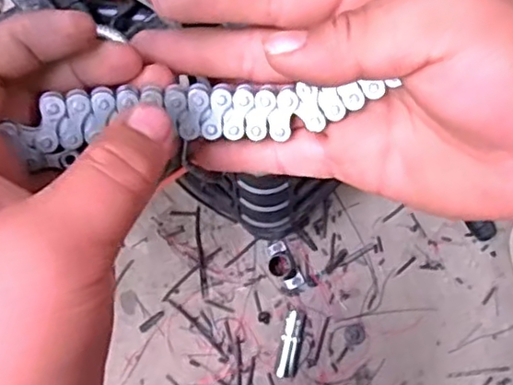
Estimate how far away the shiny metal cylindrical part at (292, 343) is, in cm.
75.5
